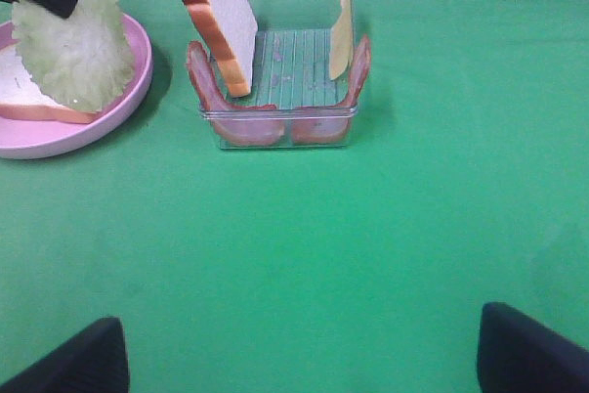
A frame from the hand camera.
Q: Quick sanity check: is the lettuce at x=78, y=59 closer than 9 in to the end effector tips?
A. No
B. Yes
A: A
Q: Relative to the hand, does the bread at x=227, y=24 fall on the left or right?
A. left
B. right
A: A
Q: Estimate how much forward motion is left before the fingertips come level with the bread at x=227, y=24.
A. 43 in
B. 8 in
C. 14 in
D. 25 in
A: C
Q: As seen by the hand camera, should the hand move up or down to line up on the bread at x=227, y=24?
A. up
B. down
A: A
